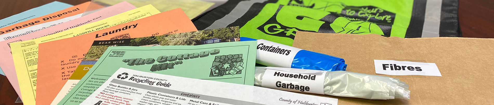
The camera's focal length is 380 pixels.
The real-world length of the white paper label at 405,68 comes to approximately 9cm.
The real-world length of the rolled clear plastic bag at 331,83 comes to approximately 20cm.
